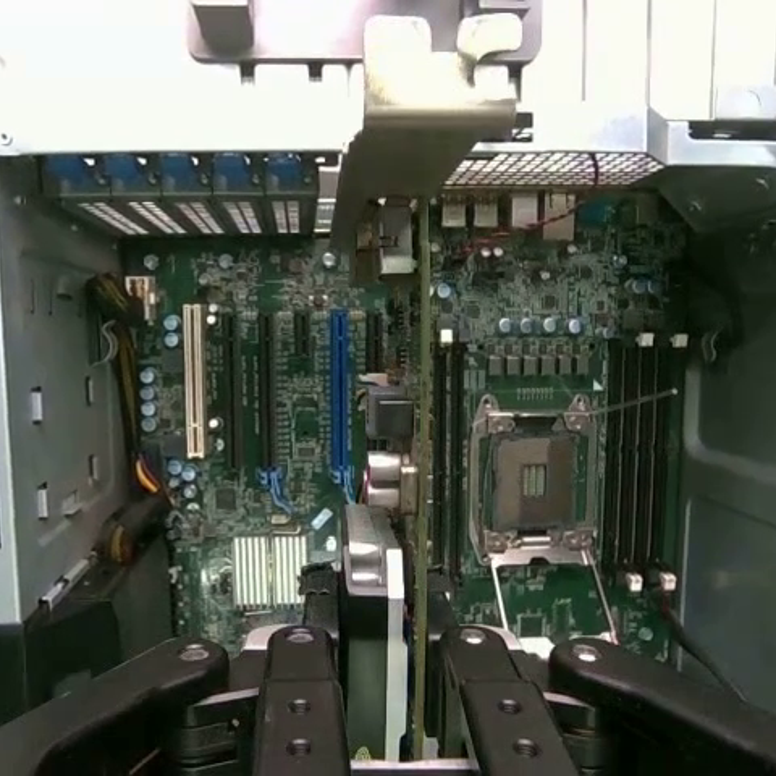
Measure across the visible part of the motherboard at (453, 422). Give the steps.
Real size ≈ 31.7 cm
Edge pixels: (141, 416), (677, 428)
Size in the image = √((677 − 141)² + (428 − 416)²) = 536 px
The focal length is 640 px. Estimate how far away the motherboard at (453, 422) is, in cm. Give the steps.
Depth = focal length × real size / size in the image = 640 × 31.7 / 536 = 37.9 cm
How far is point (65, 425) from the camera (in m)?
0.28
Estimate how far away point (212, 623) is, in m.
0.38
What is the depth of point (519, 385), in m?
0.37
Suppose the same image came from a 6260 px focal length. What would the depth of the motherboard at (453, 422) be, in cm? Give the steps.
Depth = focal length × real size / size in the image = 6260 × 31.7 / 536 = 370.2 cm
